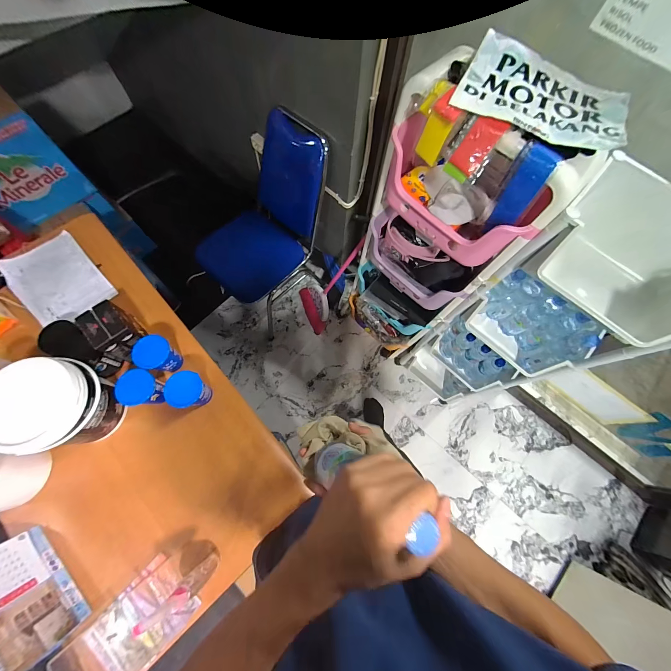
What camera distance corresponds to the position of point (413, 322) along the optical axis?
122.3 cm

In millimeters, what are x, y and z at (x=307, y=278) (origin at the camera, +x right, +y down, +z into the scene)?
(-193, -391, 1940)

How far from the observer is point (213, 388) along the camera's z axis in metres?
0.828

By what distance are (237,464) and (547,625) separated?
0.665 m

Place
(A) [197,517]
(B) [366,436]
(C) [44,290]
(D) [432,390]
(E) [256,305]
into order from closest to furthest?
1. (B) [366,436]
2. (A) [197,517]
3. (C) [44,290]
4. (D) [432,390]
5. (E) [256,305]

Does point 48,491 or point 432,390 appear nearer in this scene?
point 48,491

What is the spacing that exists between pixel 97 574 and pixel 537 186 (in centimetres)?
127.5

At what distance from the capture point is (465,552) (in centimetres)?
35.6

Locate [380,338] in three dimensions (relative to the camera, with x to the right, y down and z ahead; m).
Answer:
(0.241, 0.014, 1.531)

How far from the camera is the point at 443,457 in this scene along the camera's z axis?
159.7 cm

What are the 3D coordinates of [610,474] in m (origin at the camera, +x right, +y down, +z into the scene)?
(1.629, 0.822, 1.686)

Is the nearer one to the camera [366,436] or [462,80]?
[366,436]

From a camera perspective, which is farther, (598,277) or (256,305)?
(256,305)

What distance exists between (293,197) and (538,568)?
2.334 metres

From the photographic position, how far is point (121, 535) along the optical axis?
719mm

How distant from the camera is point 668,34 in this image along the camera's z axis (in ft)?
1.698

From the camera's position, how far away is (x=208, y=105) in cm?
194.8

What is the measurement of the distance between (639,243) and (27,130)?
2.168m

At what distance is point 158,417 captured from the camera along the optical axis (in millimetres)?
820

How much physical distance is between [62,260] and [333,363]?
126.0cm

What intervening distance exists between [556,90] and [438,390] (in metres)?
1.358

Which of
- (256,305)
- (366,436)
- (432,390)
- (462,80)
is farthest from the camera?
(256,305)

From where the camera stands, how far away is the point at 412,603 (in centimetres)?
33.3
